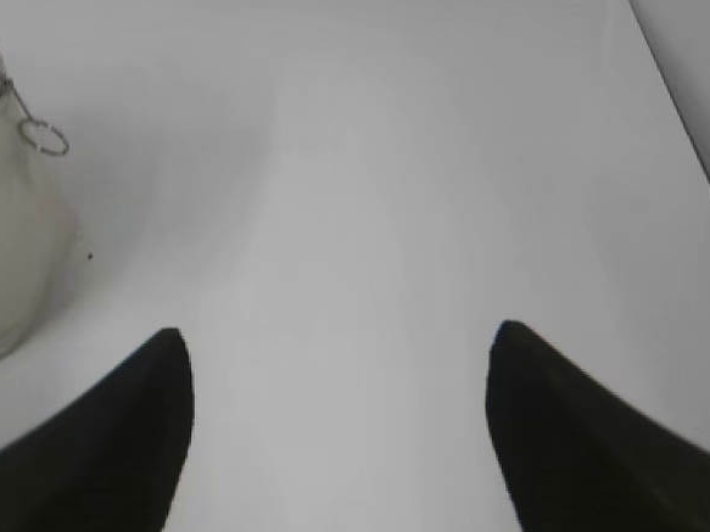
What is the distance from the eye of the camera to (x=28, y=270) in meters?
0.354

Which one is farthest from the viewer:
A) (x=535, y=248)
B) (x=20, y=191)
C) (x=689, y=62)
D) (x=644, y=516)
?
(x=689, y=62)

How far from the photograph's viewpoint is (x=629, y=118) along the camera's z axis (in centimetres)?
48.2

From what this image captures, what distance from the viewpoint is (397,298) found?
1.269ft

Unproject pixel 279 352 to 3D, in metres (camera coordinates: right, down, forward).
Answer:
(-0.046, 0.052, 0.364)

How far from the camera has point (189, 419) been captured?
0.383 feet

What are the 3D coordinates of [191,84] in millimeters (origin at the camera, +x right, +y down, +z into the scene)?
(-134, -149, 487)

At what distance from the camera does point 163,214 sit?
0.416 m

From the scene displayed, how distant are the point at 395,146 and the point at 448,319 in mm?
151

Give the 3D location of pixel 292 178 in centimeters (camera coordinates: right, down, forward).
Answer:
(-4.6, -6.5, 43.8)

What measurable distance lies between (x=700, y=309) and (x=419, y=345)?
0.184 metres

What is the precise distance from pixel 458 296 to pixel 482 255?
38 mm

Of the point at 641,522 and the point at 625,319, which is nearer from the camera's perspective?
the point at 641,522

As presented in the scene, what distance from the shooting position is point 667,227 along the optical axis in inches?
16.72

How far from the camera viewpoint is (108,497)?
82 mm

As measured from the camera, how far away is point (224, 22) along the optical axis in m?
0.532

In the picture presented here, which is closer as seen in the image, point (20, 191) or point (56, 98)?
point (20, 191)

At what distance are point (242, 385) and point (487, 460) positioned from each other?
14.5 cm

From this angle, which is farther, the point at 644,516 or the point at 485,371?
the point at 485,371

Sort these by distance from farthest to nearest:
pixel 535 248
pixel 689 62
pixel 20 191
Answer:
pixel 689 62
pixel 535 248
pixel 20 191

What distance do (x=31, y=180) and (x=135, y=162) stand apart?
0.109 metres

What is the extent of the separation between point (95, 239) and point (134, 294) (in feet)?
0.178

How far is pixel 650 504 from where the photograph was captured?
6.5 centimetres
